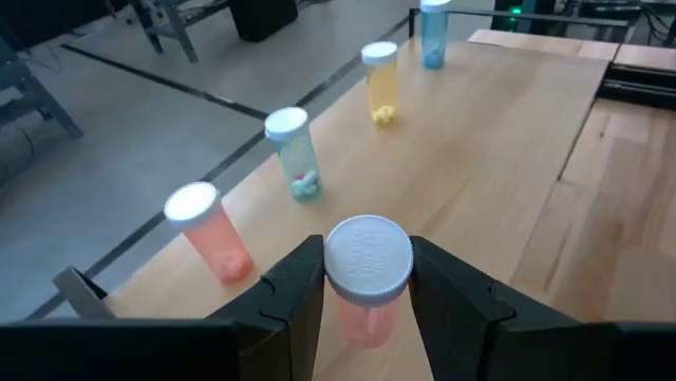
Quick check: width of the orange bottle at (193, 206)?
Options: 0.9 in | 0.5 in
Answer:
0.9 in
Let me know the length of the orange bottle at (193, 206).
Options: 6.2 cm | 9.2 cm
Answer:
6.2 cm
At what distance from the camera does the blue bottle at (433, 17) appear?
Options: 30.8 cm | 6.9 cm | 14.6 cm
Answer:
30.8 cm
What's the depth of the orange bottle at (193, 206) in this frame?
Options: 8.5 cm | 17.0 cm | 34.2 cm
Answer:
17.0 cm
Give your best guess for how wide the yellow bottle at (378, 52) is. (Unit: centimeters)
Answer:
2.3 cm
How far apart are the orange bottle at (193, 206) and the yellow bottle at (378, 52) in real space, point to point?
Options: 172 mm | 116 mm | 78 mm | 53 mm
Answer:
172 mm
